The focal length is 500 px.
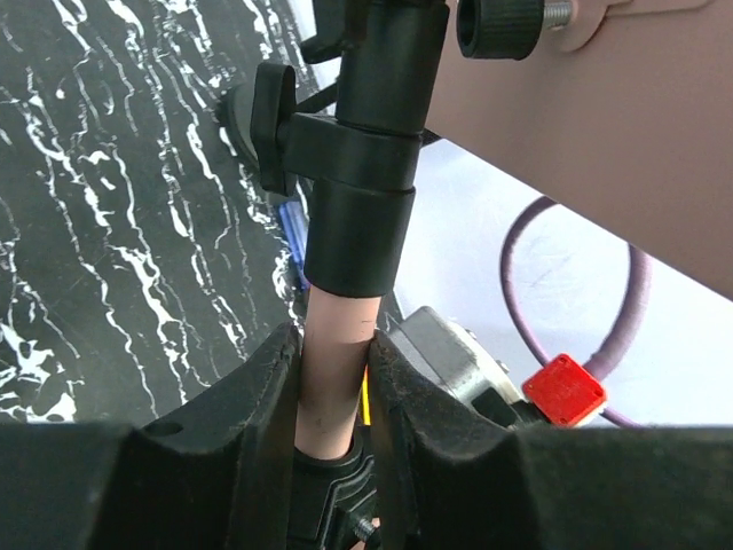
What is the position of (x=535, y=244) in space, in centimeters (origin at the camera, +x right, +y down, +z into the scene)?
(22.7, -4.1, 68.1)

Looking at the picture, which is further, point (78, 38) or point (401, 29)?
point (78, 38)

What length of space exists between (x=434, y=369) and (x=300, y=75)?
582 mm

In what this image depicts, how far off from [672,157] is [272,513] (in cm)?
11.7

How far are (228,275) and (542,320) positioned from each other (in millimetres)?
457

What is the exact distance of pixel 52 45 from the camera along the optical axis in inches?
13.33

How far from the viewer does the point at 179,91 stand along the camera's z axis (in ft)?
1.450

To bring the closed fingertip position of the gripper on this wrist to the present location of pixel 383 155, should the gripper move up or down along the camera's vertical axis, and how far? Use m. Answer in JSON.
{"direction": "up", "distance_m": 0.045}

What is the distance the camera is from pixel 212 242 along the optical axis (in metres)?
0.425

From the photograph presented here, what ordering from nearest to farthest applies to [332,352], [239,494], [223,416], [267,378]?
[239,494] < [223,416] < [267,378] < [332,352]

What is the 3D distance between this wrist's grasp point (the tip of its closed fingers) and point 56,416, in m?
0.219

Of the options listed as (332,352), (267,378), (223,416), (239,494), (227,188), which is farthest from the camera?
(227,188)

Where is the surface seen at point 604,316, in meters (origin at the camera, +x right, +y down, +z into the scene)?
(0.311, 0.055, 0.665)

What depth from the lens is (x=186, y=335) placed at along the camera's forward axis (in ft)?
1.221

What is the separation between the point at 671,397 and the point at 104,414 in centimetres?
66.7

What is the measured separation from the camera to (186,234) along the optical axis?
0.401 meters

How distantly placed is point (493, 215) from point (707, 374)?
328 millimetres

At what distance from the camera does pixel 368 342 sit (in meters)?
0.132

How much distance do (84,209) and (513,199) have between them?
0.531 m

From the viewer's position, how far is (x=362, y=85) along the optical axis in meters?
0.104

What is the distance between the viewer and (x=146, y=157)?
386 mm

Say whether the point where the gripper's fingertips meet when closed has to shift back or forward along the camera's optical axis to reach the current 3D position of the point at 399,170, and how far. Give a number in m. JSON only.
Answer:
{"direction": "back", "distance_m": 0.040}

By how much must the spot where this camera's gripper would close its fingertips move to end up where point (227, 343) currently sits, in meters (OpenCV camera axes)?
(-0.106, 0.038, 0.258)

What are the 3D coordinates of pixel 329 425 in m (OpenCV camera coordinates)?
(-0.011, 0.043, 0.140)

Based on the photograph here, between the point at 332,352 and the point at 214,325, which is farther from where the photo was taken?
the point at 214,325

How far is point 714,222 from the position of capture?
0.367 feet
